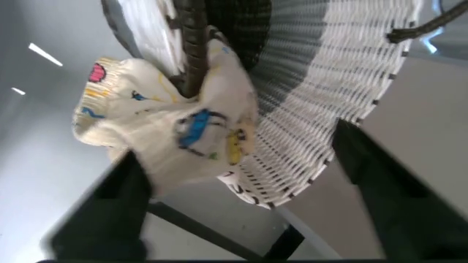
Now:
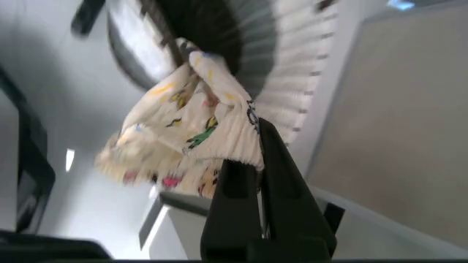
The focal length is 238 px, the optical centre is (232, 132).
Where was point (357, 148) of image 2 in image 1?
[340, 183]
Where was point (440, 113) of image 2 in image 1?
[436, 177]
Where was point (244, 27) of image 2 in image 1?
[275, 19]
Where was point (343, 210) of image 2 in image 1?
[302, 238]
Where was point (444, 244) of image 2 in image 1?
out of view
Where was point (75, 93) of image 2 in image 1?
[32, 28]
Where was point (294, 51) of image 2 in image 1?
[333, 76]
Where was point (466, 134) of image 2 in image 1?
[456, 208]
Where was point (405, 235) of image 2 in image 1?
out of view
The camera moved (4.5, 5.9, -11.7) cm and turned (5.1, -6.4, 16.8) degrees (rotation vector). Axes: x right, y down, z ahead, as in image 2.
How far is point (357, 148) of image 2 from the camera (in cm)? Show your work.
In image 1: (340, 183)
Lens distortion: small
Corrected for the turn = (340, 183) rotated by (-5.1, 6.4, -16.8) degrees = (390, 169)
Disparity in x = 390 - 357 = 33 px
Pixels from centre = 390 - 232 = 158 px
Depth = (focal length × move right - pixels from centre × move ahead) / disparity = (238 × 4.5 - 158 × (-11.7)) / 33 = (1071 - (-1848.6)) / 33 = 2919.6 / 33 = 88.5 cm
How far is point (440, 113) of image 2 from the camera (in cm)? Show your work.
In image 1: (436, 177)
Lens distortion: small
Corrected for the turn = (436, 177) rotated by (-5.1, 6.4, -16.8) degrees = (498, 132)
Disparity in x = 498 - 440 = 58 px
Pixels from centre = 498 - 232 = 266 px
Depth = (focal length × move right - pixels from centre × move ahead) / disparity = (238 × 4.5 - 266 × (-11.7)) / 58 = (1071 - (-3112.2)) / 58 = 4183.2 / 58 = 72.1 cm
